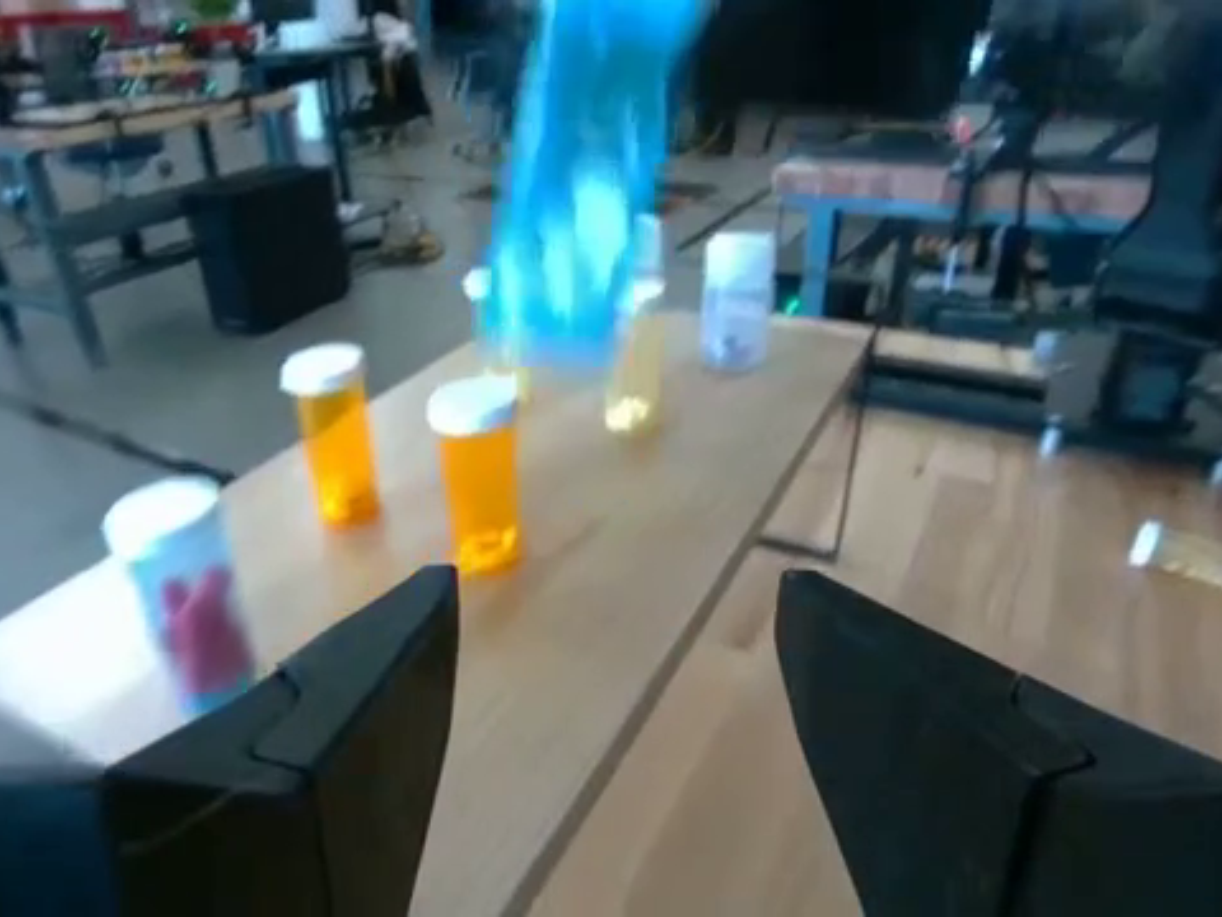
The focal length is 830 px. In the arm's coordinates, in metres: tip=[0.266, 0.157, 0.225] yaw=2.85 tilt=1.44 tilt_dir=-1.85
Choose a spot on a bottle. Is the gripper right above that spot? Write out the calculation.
Bottle: pixel (742, 253)
Where the gripper would land: below the picture
Error right in the picture ≈ 0.078 m
Error up in the picture ≈ 0.326 m
Picture right, in the arm's axes = (cos(yaw), sin(yaw)) = (cos(2.85), sin(2.85)) = (-0.958, 0.287)
Picture up, in the arm's axes = (-sin(yaw), cos(yaw)) = (-0.287, -0.958)
Move = error right × picture right + error up × picture up = 0.078 × (-0.958, 0.287) + 0.326 × (-0.287, -0.958) = (-0.168, -0.290) m
Goal = tip + move = (0.266, 0.157) + (-0.168, -0.290) = (0.098, -0.133) m
Distance to move = √((-0.168)² + (-0.290)²) = 0.335 m
Lined up (within 0.02 m)? 0.335 ≥ 0.02, so no
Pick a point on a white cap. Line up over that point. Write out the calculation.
White cap: pixel (469, 406)
Where the gripper would land: below the picture
Error right in the picture ≈ -0.040 m
Error up in the picture ≈ 0.143 m
Picture right, in the arm's axes = (cos(yaw), sin(yaw)) = (cos(2.85), sin(2.85)) = (-0.958, 0.287)
Picture up, in the arm's axes = (-sin(yaw), cos(yaw)) = (-0.287, -0.958)
Move = error right × picture right + error up × picture up = -0.040 × (-0.958, 0.287) + 0.143 × (-0.287, -0.958) = (-0.003, -0.148) m
Goal = tip + move = (0.266, 0.157) + (-0.003, -0.148) = (0.263, 0.009) m
Distance to move = √((-0.003)² + (-0.148)²) = 0.148 m
Lined up before the move (within 0.02 m)? 0.148 ≥ 0.02, so no
